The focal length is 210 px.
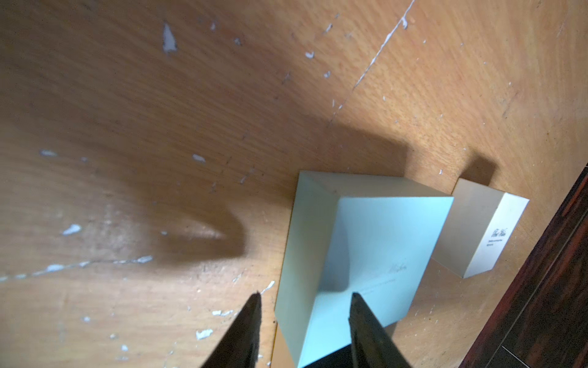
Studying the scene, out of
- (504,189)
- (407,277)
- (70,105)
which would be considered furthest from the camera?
(504,189)

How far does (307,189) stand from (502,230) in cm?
22.2

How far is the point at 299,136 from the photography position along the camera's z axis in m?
0.104

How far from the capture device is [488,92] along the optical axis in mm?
174

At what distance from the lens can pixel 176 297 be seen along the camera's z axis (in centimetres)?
10.2

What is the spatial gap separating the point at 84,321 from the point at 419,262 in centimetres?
17.7

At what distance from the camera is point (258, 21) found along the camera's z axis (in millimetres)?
80

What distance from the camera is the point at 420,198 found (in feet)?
0.366

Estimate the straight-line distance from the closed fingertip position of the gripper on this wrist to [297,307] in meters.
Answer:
0.020

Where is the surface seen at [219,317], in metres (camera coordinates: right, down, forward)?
(-0.045, 0.072, 0.119)

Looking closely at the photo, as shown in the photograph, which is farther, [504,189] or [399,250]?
[504,189]

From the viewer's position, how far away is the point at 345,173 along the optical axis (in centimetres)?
12.7

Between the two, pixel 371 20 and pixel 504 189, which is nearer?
pixel 371 20

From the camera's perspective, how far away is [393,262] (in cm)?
11.9

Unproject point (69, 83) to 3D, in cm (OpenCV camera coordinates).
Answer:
(-6.9, -2.9, 6.2)

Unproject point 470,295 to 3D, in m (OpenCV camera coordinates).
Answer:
(0.303, 0.182, 0.359)

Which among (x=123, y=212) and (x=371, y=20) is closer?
(x=123, y=212)

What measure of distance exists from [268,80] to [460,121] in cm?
16.7

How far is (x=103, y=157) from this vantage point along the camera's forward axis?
0.072m

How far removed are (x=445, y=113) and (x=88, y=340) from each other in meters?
0.242

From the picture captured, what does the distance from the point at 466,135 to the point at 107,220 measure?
9.77 inches

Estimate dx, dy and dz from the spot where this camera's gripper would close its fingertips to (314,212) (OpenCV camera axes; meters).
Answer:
(0.008, -0.038, 0.004)

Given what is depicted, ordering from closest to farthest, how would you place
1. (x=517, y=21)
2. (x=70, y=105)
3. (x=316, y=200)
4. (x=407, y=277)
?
(x=70, y=105) < (x=316, y=200) < (x=407, y=277) < (x=517, y=21)

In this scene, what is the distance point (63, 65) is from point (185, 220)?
0.198 feet

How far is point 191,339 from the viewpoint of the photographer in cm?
11.5

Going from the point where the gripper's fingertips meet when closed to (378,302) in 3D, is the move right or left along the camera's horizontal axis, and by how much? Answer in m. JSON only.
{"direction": "right", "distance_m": 0.050}

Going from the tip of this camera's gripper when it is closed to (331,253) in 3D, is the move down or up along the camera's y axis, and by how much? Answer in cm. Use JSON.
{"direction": "up", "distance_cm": 2.1}
